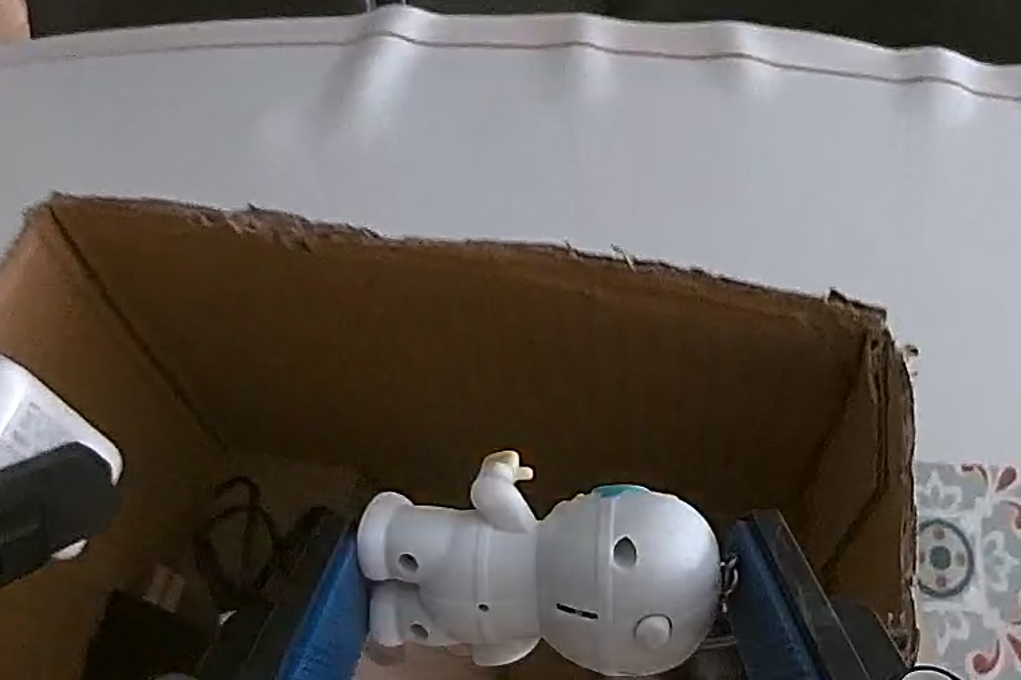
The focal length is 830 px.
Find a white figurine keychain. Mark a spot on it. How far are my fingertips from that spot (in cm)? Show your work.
Where the fingertips would meet: pixel (553, 548), depth ≈ 12.9 cm
White figurine keychain: pixel (619, 573), depth ≈ 10.2 cm
Forward = object depth - fingertip depth = 10.2 - 12.9 = -2.7 cm
Right of the fingertips ≈ 0.8 cm
Down from the fingertips ≈ -0.4 cm
Distance = sqrt(forward^2 + right^2 + down^2) = sqrt((-2.7)^2 + 0.8^2 + (-0.4)^2) = 2.8 cm
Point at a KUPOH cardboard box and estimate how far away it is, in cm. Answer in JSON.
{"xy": [224, 344], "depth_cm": 24.9}
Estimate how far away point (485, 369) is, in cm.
22.1
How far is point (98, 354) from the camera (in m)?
0.245
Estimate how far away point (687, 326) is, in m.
0.183
